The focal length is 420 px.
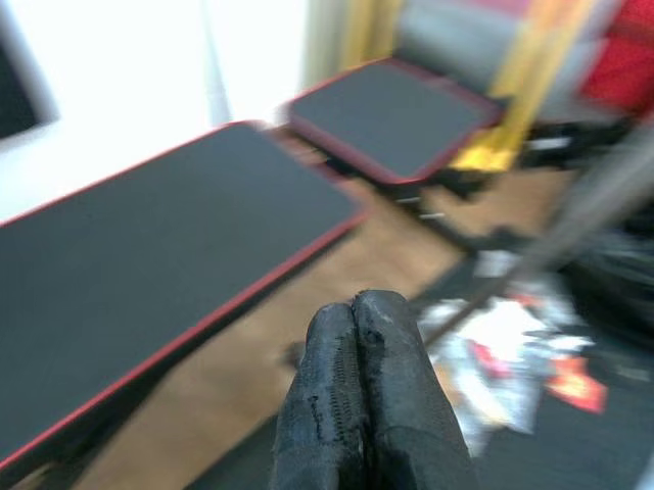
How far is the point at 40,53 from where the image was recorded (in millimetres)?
713

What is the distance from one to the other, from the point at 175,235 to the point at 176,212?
0.03 meters

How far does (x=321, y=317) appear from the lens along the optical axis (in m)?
0.09

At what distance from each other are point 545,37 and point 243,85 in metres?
0.83

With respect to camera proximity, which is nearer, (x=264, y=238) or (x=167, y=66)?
(x=264, y=238)

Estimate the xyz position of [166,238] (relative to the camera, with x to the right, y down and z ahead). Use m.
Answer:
(-0.182, -0.006, 0.456)

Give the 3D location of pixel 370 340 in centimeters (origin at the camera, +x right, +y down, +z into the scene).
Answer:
(0.7, 1.8, 7.7)

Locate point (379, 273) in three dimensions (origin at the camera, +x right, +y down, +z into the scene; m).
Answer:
(0.121, 0.073, 1.022)

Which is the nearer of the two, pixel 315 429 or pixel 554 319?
pixel 315 429

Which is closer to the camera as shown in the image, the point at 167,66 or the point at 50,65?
the point at 50,65

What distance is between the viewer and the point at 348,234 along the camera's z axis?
49.8 cm

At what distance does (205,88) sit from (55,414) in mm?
893

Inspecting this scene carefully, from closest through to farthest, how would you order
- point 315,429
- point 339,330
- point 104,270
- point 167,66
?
point 315,429, point 339,330, point 104,270, point 167,66

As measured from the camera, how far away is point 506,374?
86.1 centimetres

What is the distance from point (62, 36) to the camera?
724 mm

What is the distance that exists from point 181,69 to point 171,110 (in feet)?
0.34

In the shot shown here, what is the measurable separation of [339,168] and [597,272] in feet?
2.30

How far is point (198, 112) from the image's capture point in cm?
108.4

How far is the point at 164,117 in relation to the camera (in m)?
1.01

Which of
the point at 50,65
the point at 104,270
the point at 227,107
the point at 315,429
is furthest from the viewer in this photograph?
the point at 227,107

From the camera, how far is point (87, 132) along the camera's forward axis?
2.886 feet

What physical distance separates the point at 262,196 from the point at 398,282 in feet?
1.92

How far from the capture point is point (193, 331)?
39.2 cm
